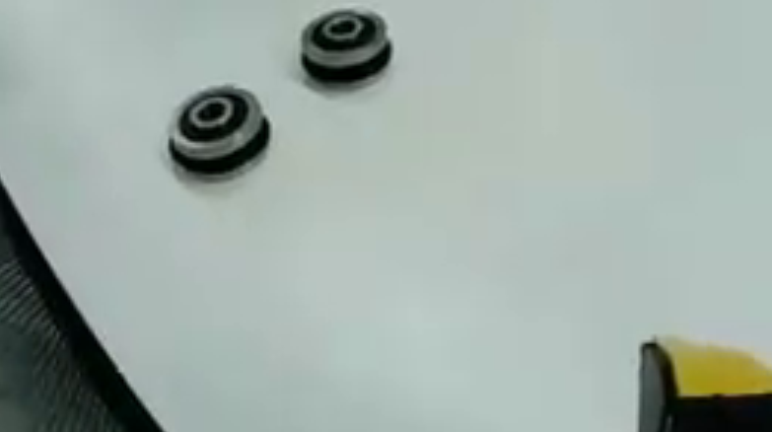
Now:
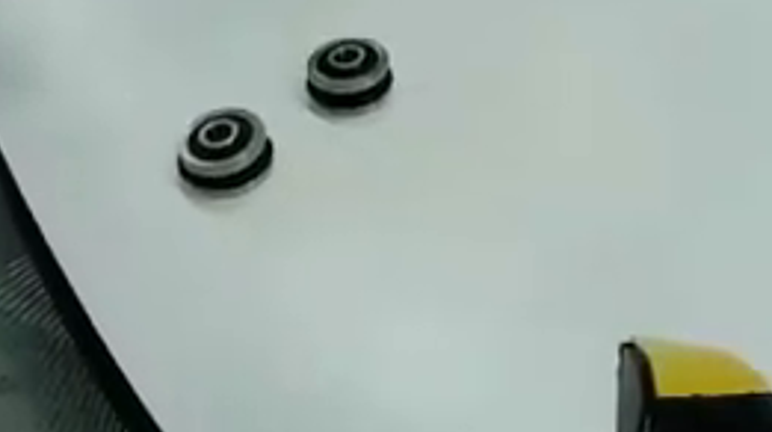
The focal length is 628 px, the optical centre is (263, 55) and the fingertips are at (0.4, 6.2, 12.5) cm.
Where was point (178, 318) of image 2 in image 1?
[175, 309]
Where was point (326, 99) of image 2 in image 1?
[322, 73]
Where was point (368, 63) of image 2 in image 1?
[365, 35]
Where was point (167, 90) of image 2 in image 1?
[152, 73]
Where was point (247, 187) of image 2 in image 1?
[242, 168]
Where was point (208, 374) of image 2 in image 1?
[209, 368]
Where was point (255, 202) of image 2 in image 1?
[252, 184]
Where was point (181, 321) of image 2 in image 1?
[178, 312]
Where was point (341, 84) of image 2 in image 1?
[338, 57]
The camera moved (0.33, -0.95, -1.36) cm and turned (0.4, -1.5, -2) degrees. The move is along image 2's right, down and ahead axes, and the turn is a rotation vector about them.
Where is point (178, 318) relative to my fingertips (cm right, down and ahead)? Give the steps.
In image 1: (175, 309)
Lens distortion: too large to triangulate
Depth ≈ 23.0 cm
Right of the camera ≈ -3.3 cm
Down from the camera ≈ 10.3 cm
From the fingertips = (right, down, depth) − fingertips = (-3.3, 10.3, 23.0) − (0.4, 6.2, 12.5) = (-3.7, 4.1, 10.5) cm
Between the fingers? no
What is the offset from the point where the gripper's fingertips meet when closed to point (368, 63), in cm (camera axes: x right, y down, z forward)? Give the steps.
In image 1: (365, 35)
Lens distortion: small
Corrected for the turn = (365, 35) rotated by (-0.4, 1.5, 2) degrees = (382, 43)
Shift in y = 43 − 63 = -20 px
Pixels from centre = 43 − 55 = -12 px
Depth = (focal length × move down − pixels from centre × move ahead) ÷ shift = (628 × (-0.95) − (-12) × (-1.36)) ÷ (-20) = (-596.6 − 16.32) ÷ (-20) = -612.92 ÷ (-20) = 30.6 cm
Right of the camera = (x − centre x) × depth ÷ focal length = (368 − 263) × 30.6 ÷ 628 = 5.1 cm
Down from the camera = (y − centre y) × depth ÷ focal length = (63 − 55) × 30.6 ÷ 628 = 0.4 cm
From the fingertips = (right, down, depth) − fingertips = (5.1, 0.4, 30.6) − (0.4, 6.2, 12.5) = (4.7, -5.8, 18.1) cm
Between the fingers? no
